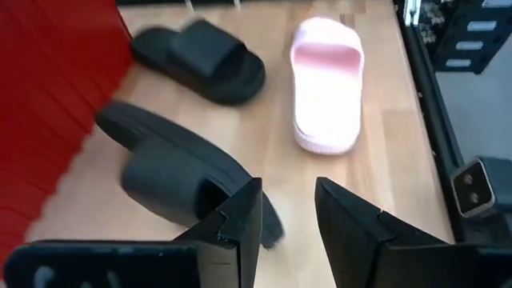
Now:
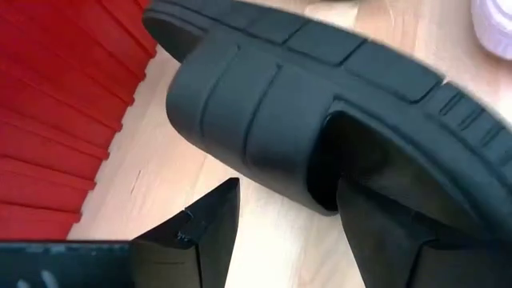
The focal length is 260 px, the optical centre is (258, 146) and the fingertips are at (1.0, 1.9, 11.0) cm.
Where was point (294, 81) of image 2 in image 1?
[187, 165]
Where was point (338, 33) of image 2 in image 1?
[206, 144]
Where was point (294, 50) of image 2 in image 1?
[188, 151]
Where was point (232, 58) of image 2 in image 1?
[163, 154]
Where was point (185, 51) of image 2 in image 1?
[131, 144]
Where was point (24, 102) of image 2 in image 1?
out of view
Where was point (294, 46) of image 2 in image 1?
[189, 149]
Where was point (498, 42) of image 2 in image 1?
[306, 145]
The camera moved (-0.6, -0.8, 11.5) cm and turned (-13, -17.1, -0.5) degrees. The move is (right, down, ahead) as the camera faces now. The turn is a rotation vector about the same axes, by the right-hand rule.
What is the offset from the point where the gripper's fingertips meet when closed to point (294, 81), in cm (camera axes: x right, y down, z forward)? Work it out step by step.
Match in image 1: (187, 165)
Lens distortion: small
Corrected for the turn = (187, 165) rotated by (13, 17.1, 0.5) degrees = (266, 105)
Shift in x = 266 − 294 = -28 px
Pixels from centre = 266 − 258 = 8 px
Depth = (focal length × move right − pixels from centre × move ahead) ÷ shift = (260 × (-0.6) − 8 × 11.5) ÷ (-28) = (-156 − 92) ÷ (-28) = -248 ÷ (-28) = 8.9 cm
Right of the camera = (x − centre x) × depth ÷ focal length = (294 − 258) × 8.9 ÷ 260 = 1.2 cm
Down from the camera = (y − centre y) × depth ÷ focal length = (81 − 146) × 8.9 ÷ 260 = -2.2 cm
From the fingertips = (right, down, depth) − fingertips = (1.2, -2.2, 8.9) − (1.0, 1.9, 11.0) = (0.2, -4.1, -2.1) cm
Between the fingers? no
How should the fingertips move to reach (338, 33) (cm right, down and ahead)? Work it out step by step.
Match in image 1: (206, 144)
Lens distortion: small
Corrected for the turn = (206, 144) rotated by (13, 17.1, 0.5) degrees = (285, 84)
Shift in x = 285 − 338 = -53 px
Pixels from centre = 285 − 258 = 27 px
Depth = (focal length × move right − pixels from centre × move ahead) ÷ shift = (260 × (-0.6) − 27 × 11.5) ÷ (-53) = (-156 − 310.5) ÷ (-53) = -466.5 ÷ (-53) = 8.8 cm
Right of the camera = (x − centre x) × depth ÷ focal length = (338 − 258) × 8.8 ÷ 260 = 2.7 cm
Down from the camera = (y − centre y) × depth ÷ focal length = (33 − 146) × 8.8 ÷ 260 = -3.8 cm
From the fingertips = (right, down, depth) − fingertips = (2.7, -3.8, 8.8) − (1.0, 1.9, 11.0) = (1.7, -5.7, -2.2) cm
Between the fingers? no
